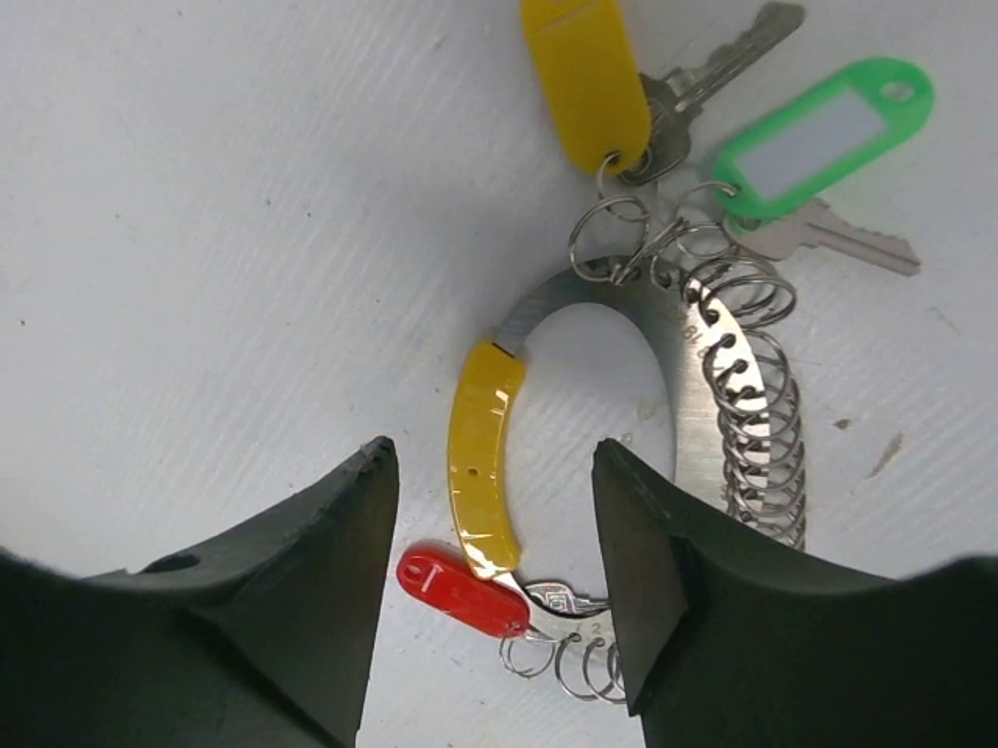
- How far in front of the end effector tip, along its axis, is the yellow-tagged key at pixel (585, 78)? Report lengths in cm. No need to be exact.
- ~6 centimetres
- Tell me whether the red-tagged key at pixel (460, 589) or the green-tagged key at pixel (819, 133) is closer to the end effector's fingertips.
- The red-tagged key
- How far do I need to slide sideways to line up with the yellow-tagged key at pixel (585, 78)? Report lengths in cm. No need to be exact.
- 2 centimetres to the right
